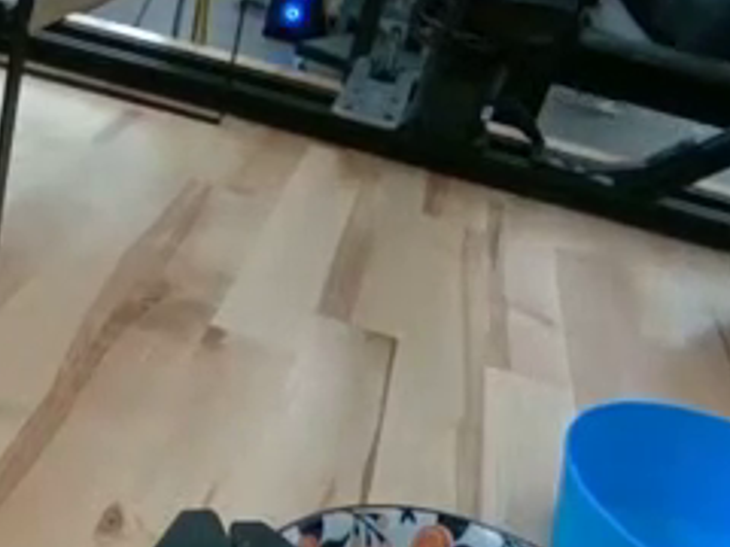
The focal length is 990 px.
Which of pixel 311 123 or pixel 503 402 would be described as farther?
pixel 311 123

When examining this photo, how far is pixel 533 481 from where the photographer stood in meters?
0.442

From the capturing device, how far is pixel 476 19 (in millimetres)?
718

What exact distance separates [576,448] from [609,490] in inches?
1.44

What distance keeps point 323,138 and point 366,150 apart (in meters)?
0.033

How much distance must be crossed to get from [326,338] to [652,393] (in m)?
0.175

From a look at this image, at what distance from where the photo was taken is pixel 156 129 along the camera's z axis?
2.263ft

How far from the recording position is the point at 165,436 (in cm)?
39.0

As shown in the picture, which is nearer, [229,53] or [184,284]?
[184,284]

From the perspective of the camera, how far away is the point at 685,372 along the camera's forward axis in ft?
1.914

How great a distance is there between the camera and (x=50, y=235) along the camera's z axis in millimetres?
513

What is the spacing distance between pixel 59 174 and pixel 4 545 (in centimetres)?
32.4

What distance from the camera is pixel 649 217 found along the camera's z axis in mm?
784

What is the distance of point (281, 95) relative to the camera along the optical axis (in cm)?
78.0

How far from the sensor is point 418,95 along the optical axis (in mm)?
770

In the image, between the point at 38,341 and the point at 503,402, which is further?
the point at 503,402

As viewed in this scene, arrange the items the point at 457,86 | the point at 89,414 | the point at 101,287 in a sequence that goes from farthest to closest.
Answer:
the point at 457,86, the point at 101,287, the point at 89,414

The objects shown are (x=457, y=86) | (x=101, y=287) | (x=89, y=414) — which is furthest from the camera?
(x=457, y=86)

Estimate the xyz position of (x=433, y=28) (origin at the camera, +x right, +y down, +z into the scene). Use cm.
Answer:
(4.2, -16.9, 73.8)

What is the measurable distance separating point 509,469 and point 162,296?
0.185 meters

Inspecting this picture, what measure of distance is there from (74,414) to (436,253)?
299 millimetres

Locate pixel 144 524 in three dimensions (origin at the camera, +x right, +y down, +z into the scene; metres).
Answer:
(-0.078, 0.089, 0.339)

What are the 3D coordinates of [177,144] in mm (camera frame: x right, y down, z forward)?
(-129, -89, 677)
